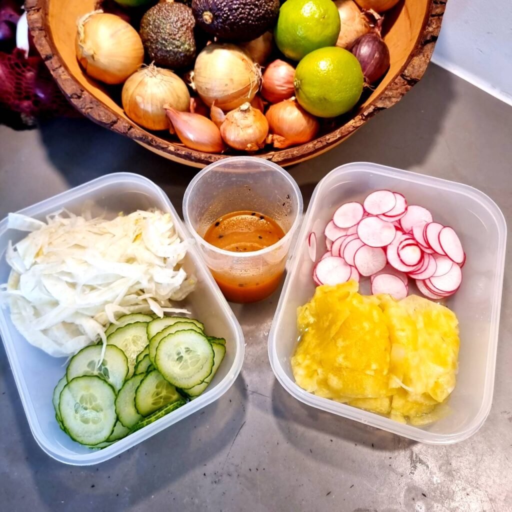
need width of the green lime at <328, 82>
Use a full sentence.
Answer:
For the green lime at <328, 82>, the width is 4.8 cm.
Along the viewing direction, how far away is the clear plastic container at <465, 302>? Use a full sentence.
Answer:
The clear plastic container at <465, 302> lies at roughly 48.6 cm from the camera.
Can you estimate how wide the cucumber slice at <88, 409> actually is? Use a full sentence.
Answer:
The cucumber slice at <88, 409> is approximately 4.5 cm in width.
